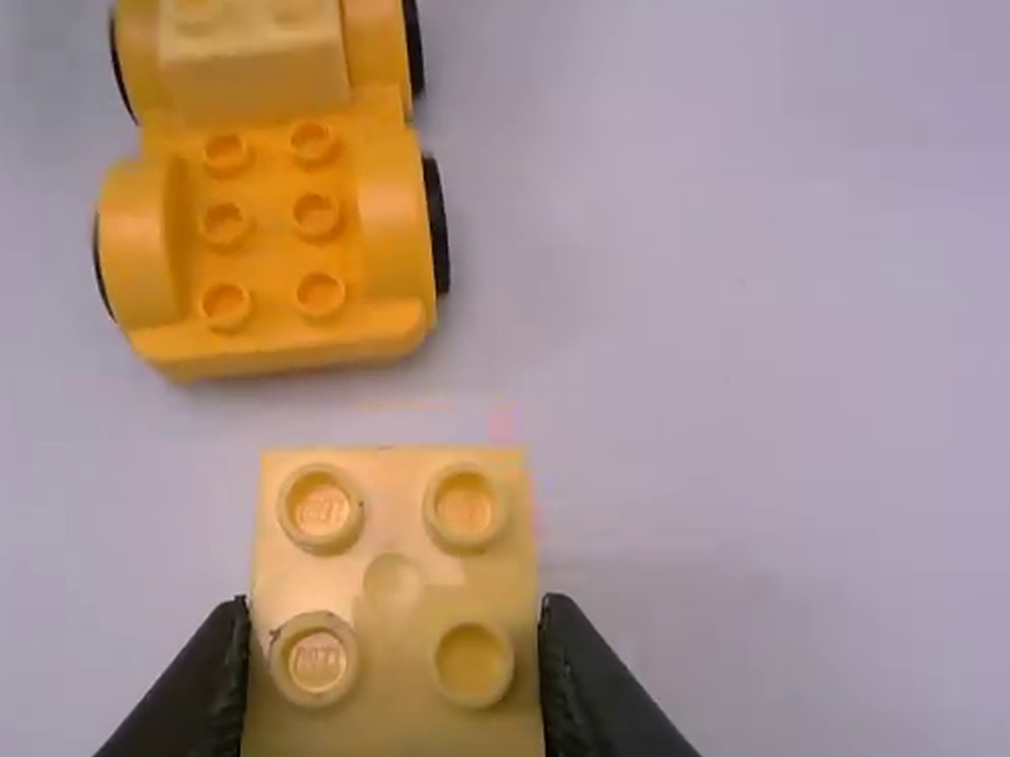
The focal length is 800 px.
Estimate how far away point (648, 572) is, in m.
0.134
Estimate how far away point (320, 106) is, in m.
0.147
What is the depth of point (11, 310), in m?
0.163
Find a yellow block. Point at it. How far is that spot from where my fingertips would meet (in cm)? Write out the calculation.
Where the fingertips would meet: pixel (399, 646), depth ≈ 9.5 cm
Yellow block: pixel (261, 247), depth ≈ 13.9 cm
Forward = object depth - fingertip depth = 13.9 - 9.5 = 4.4 cm
Right of the fingertips ≈ -2.4 cm
Down from the fingertips ≈ -5.3 cm
Total distance = √(forward² + right² + down²) = √(4.4² + (-2.4)² + (-5.3)²) = 7.3 cm
